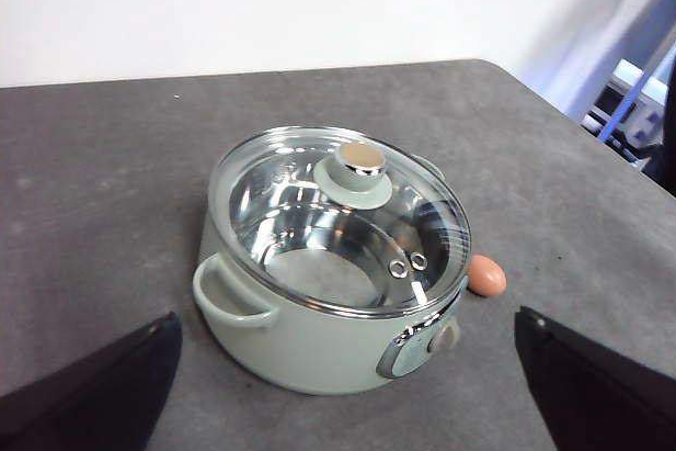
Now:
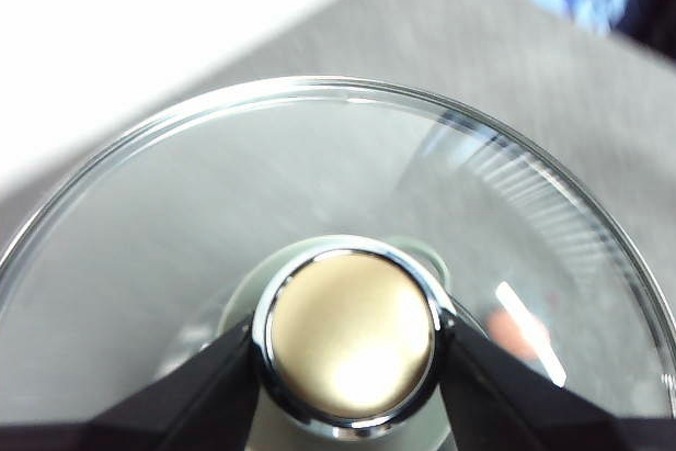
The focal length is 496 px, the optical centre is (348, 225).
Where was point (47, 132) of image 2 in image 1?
[184, 46]
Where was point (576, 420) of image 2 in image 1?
on the gripper
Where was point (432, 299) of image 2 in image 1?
moved
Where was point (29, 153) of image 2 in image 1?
[165, 55]
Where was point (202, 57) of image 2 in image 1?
[304, 51]
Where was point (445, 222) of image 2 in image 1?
hidden
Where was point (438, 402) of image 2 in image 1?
moved
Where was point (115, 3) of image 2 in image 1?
out of view
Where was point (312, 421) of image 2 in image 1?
moved
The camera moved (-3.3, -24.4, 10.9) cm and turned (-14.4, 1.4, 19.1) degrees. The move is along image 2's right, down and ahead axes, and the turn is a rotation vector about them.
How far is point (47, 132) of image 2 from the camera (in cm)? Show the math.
Same point in image 1: (184, 46)
Lens distortion: small
Corrected for the turn = (184, 46) rotated by (14.4, -1.4, -19.1) degrees = (72, -34)
Parallax in y = -34 - 132 = -166 px
Pixels from centre = -34 - 225 = -259 px
Depth = (focal length * move down - pixels from centre * move ahead) / parallax = (496 * (-24.4) - (-259) * 10.9) / (-166) = (-12102.4 - (-2823.1)) / (-166) = -9279.3 / (-166) = 55.9 cm
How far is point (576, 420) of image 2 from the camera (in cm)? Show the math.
Same point in image 1: it moves with the camera, so can't triangulate
Estimated depth: about 7.4 cm
